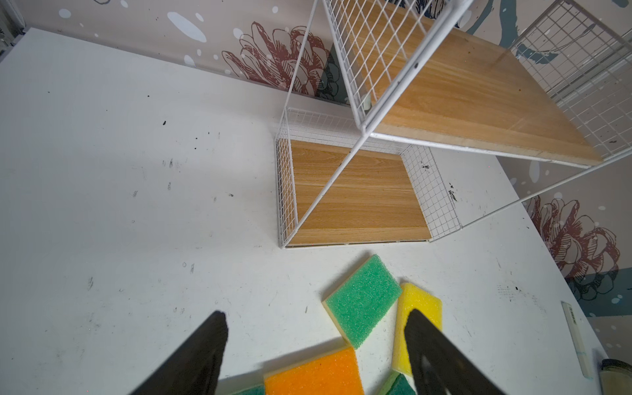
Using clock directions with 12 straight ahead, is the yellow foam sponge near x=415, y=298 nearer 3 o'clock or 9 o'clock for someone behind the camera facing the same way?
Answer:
3 o'clock.
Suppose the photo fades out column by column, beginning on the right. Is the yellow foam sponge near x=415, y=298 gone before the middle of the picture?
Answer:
Yes.
